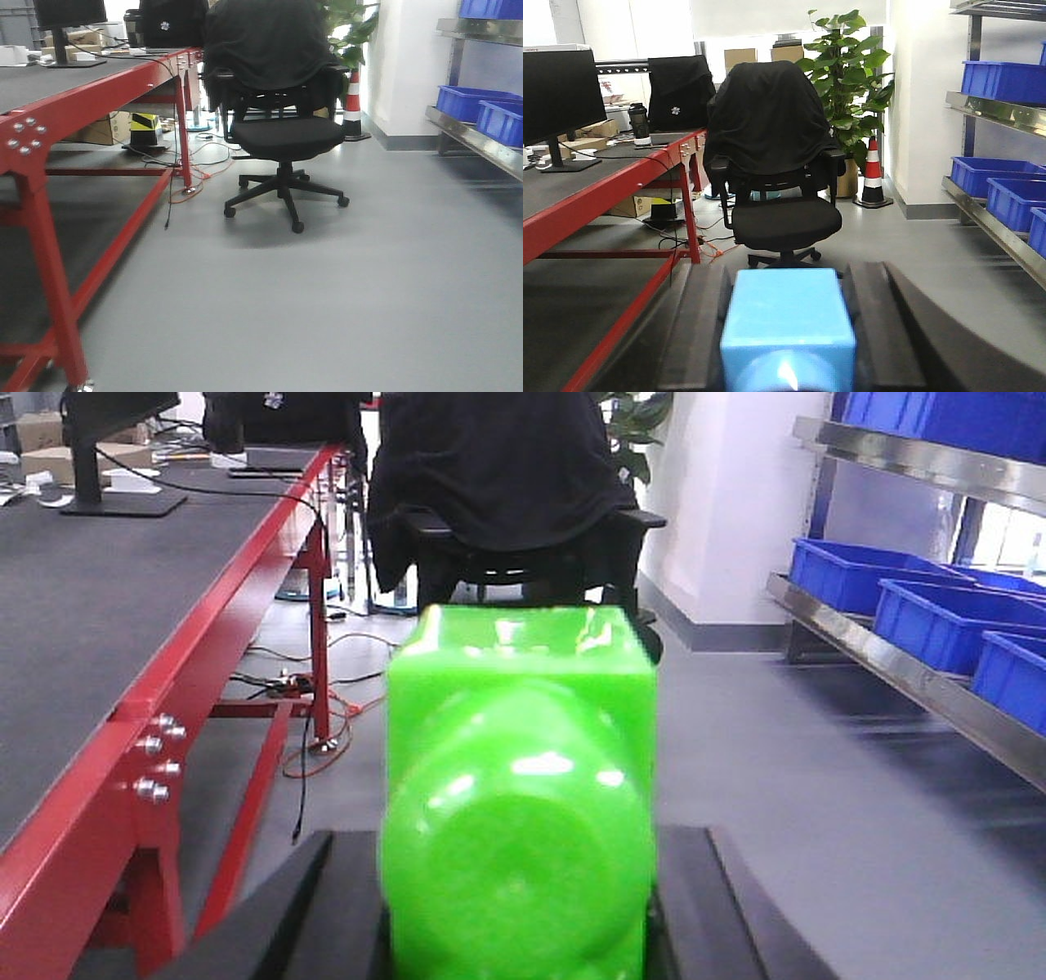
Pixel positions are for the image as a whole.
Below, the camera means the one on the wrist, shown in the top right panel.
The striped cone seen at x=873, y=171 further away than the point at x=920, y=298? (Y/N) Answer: Y
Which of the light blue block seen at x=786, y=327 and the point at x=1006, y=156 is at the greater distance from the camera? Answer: the point at x=1006, y=156
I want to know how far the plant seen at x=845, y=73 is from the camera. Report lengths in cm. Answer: 287.5 cm
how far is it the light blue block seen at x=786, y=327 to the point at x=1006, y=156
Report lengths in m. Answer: 2.789 m
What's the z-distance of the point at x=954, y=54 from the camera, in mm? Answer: 2372 mm
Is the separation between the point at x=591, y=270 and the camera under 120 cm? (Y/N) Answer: N
